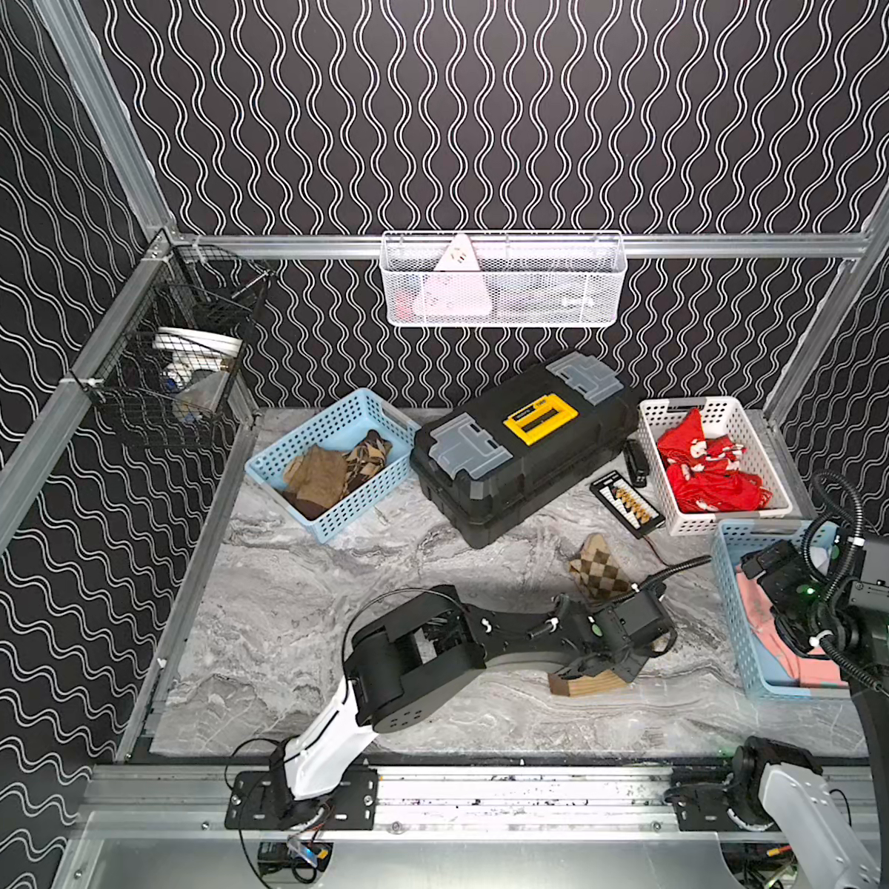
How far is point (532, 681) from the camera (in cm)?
86.4
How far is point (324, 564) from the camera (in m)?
0.99
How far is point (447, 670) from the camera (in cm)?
49.5
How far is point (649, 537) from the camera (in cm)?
102.9
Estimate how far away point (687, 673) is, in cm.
87.6
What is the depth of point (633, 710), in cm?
83.9
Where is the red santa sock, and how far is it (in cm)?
(686, 458), 103.4 cm
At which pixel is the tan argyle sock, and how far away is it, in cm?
(370, 456), 106.0 cm
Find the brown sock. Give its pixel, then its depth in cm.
(313, 480), 100.5 cm
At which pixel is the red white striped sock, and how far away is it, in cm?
(708, 490), 100.1 cm
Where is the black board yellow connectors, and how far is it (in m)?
(616, 492), 1.064 m
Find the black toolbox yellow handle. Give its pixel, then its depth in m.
(469, 461), 0.909 m
